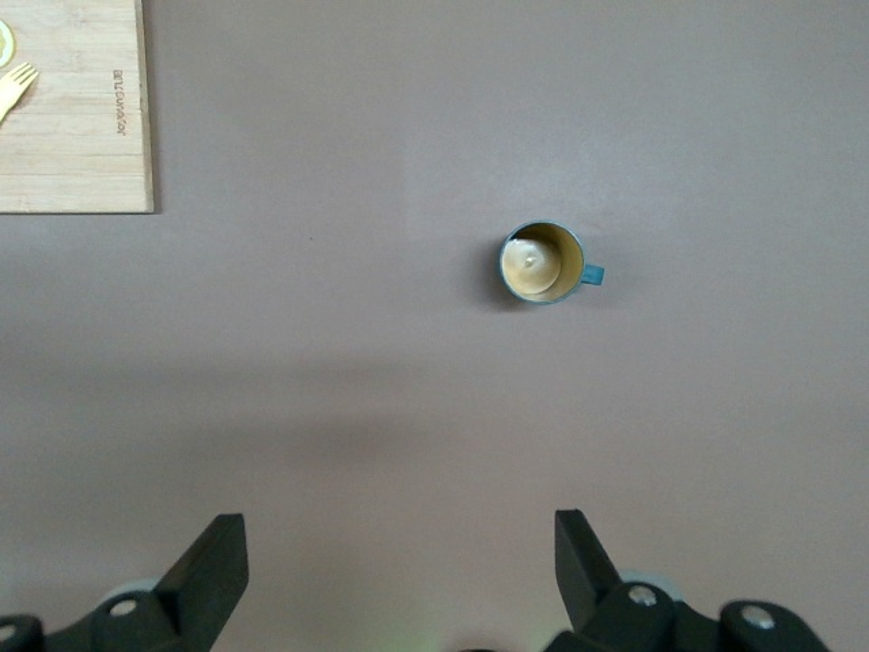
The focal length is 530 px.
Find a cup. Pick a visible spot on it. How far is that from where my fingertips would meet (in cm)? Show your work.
Where the fingertips would meet: at (403, 519), depth ≈ 16.4 cm
Cup: at (541, 261), depth ≈ 59.6 cm
Ahead = object depth - fingertip depth = 59.6 - 16.4 = 43.2 cm
Right of the fingertips ≈ 12.8 cm
Down from the fingertips ≈ -13.5 cm
Distance = sqrt(ahead^2 + right^2 + down^2) = sqrt(43.2^2 + 12.8^2 + (-13.5)^2) = 47.0 cm
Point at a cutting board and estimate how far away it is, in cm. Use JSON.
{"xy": [74, 139], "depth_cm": 58.3}
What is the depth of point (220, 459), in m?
0.64
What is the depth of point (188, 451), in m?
0.64
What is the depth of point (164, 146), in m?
0.60
